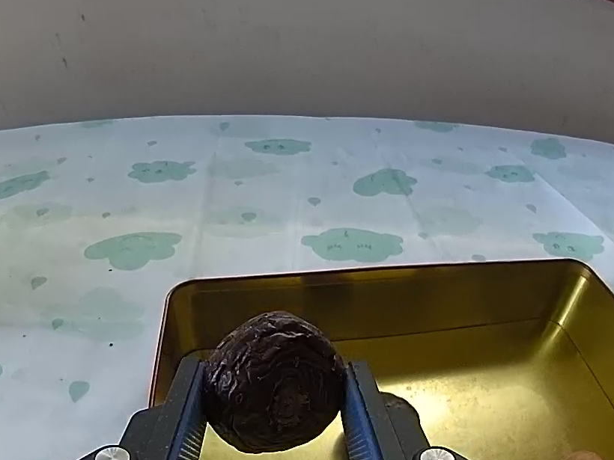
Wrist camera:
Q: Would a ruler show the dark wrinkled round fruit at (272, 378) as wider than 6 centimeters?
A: no
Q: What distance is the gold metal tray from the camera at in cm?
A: 23.0 centimeters
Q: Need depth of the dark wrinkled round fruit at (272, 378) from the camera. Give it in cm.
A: 10.6 centimeters
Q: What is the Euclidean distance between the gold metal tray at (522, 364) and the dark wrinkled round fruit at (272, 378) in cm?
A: 19.2 centimeters
